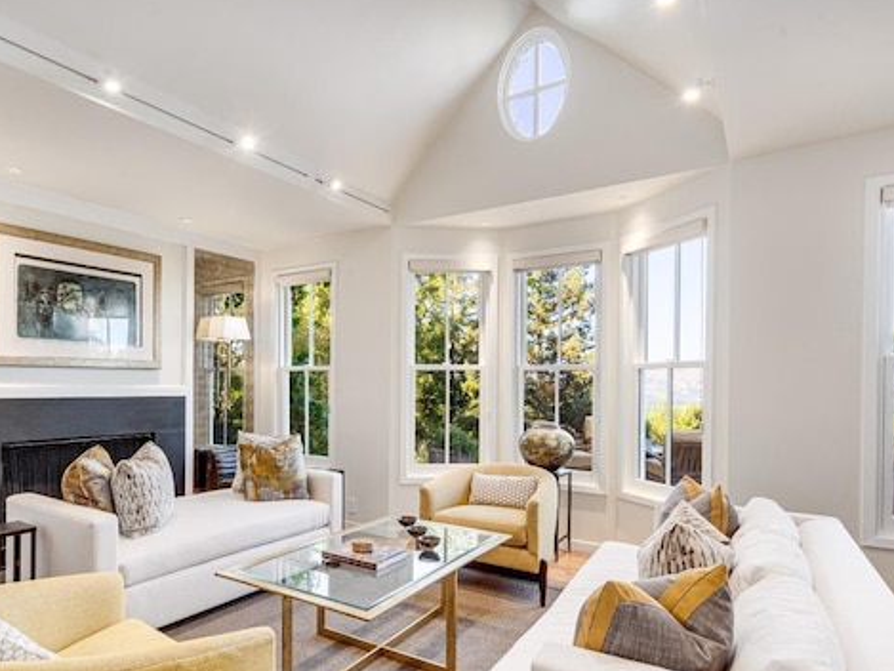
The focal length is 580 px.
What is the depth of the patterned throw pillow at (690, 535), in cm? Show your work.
Endpoints: (637, 554), (733, 554)
Actual size ≈ 34.3 cm
Apparent size = 733 − 637 = 96 px
Depth = focal length × actual size / apparent size = 580 × 34.3 / 96 = 207.2 cm
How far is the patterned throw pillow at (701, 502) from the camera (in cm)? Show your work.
Endpoints: (659, 509), (738, 522)
Actual size ≈ 35.6 cm
Apparent size = √((738 − 659)² + (522 − 509)²) = 80 px
Depth = focal length × actual size / apparent size = 580 × 35.6 / 80 = 258.1 cm
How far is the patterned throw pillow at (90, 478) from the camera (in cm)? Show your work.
Endpoints: (97, 444), (98, 509)
Actual size ≈ 34.6 cm
Apparent size = √((98 − 97)² + (509 − 444)²) = 65 px
Depth = focal length × actual size / apparent size = 580 × 34.6 / 65 = 308.7 cm
